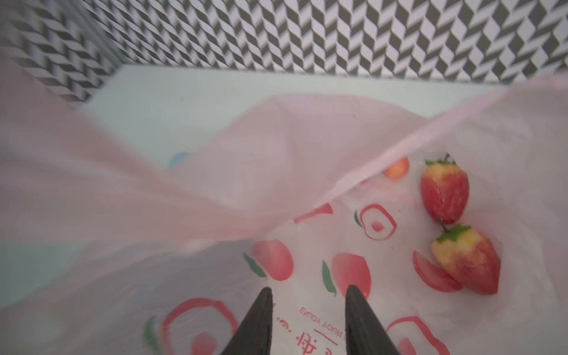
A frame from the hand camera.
If you swept your gaze across the photo from one side edge to the other, which edge, right or left, should you start from to reach the red-and-yellow strawberry located at (444, 188) as late as possible? left
Which vertical edge of the picture, left or right, is nearest to the red-and-yellow strawberry located at (444, 188)? right
